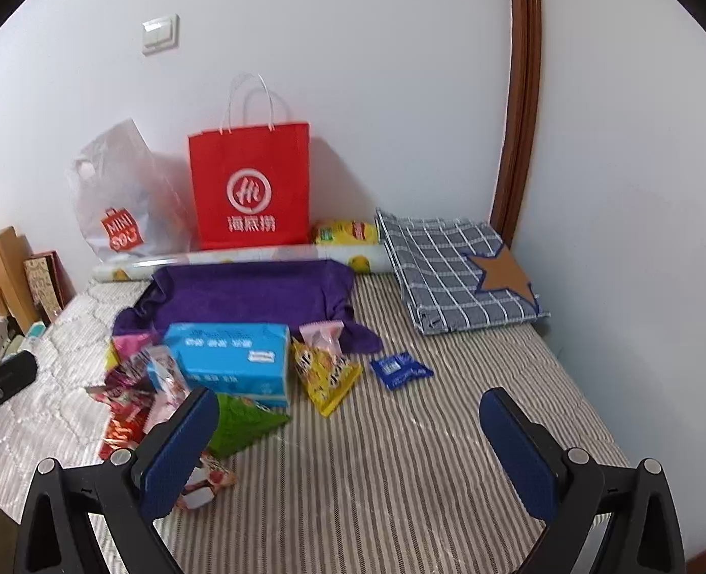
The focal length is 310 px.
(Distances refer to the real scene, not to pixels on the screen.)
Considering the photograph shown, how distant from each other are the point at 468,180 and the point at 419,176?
0.127m

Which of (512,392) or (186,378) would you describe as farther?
(512,392)

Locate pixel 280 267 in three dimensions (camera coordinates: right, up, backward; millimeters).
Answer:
(-132, 35, -554)

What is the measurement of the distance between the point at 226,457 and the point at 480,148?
758mm

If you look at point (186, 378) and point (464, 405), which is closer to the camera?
point (186, 378)

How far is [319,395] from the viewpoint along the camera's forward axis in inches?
12.62

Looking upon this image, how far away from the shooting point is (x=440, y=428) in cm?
30.4

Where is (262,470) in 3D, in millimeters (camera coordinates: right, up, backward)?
(-86, -173, -251)

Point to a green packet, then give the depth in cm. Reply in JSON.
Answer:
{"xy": [244, 423], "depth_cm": 25.6}

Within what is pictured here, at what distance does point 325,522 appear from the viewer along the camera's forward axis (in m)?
0.211

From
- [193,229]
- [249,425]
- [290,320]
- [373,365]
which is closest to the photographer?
[249,425]

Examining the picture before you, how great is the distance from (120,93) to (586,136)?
968mm

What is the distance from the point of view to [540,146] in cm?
55.2

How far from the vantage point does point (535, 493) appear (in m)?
0.060

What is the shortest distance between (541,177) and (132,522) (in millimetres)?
761

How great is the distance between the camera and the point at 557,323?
0.544 metres

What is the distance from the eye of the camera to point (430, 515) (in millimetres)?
219

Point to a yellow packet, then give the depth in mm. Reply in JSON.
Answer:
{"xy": [345, 232], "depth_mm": 661}

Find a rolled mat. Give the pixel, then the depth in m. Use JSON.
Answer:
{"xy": [254, 255], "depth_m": 0.555}

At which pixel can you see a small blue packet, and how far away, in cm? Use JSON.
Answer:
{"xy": [400, 369], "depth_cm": 36.5}

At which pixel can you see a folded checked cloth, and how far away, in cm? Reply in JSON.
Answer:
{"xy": [457, 268], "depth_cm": 55.6}

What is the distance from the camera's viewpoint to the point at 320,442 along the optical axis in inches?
11.25
